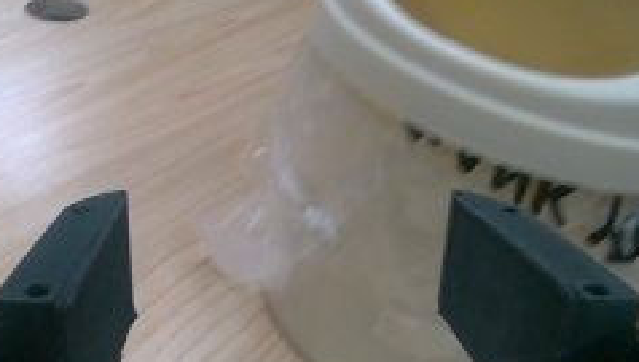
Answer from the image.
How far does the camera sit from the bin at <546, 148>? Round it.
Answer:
16 cm
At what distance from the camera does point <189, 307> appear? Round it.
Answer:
25 cm
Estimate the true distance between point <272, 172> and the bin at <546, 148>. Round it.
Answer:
9 cm
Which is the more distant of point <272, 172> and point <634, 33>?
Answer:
Point <272, 172>
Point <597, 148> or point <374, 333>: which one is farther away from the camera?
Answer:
Point <374, 333>
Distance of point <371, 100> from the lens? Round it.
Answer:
17 cm
